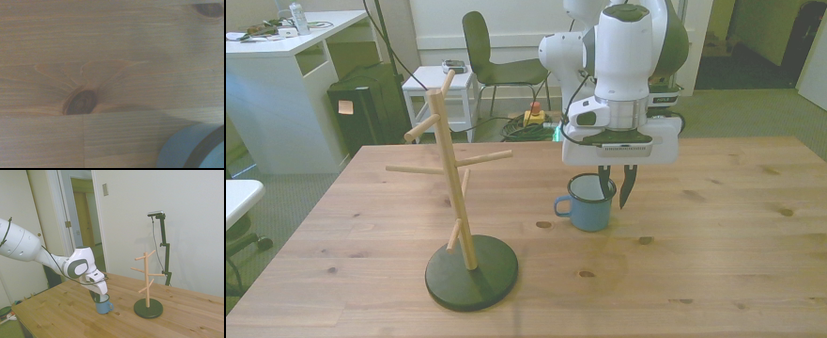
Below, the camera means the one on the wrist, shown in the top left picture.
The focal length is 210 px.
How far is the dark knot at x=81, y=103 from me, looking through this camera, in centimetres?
18.0 centimetres.
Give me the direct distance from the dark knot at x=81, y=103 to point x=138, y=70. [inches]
2.2 inches.
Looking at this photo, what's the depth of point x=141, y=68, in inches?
7.2 inches.
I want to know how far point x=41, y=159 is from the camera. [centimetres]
17.3 centimetres.
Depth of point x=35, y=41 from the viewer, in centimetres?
18.8 centimetres.
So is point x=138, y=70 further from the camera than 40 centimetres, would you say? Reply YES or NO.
NO.
